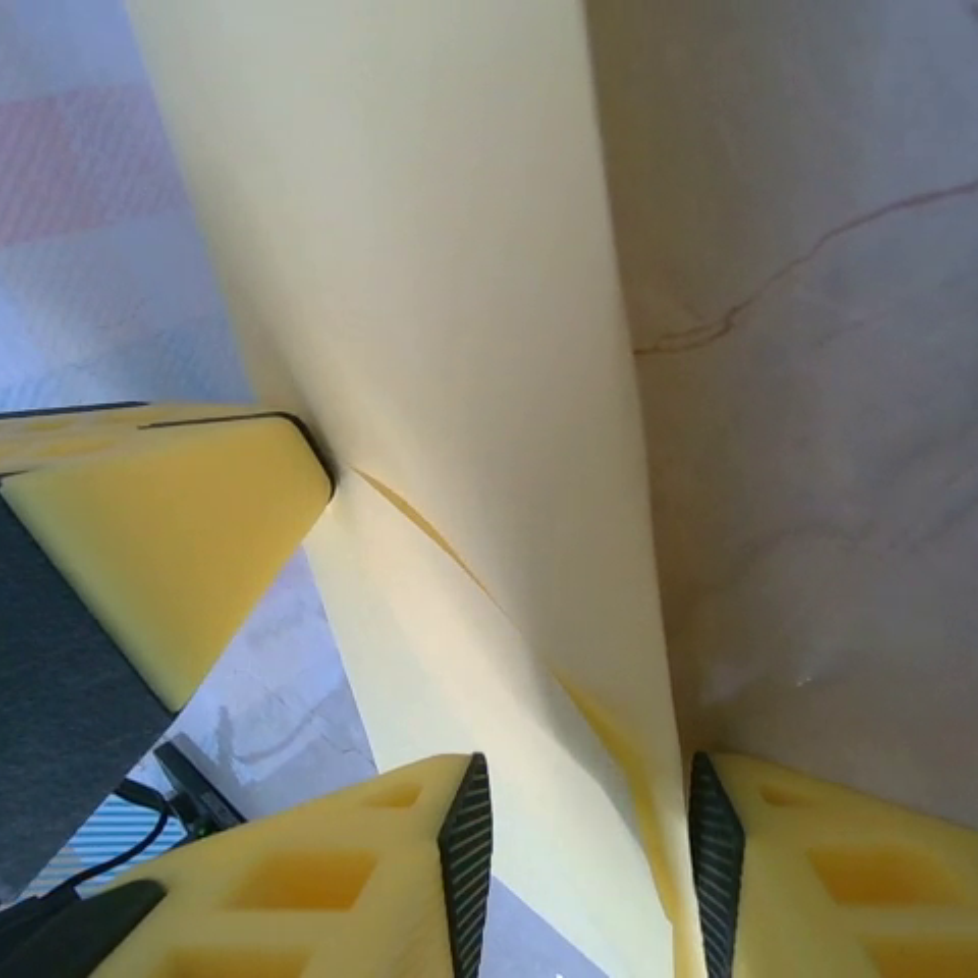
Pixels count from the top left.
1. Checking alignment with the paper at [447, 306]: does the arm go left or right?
left
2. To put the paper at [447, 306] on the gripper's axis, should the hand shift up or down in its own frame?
up
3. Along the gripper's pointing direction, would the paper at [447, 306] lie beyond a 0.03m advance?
no
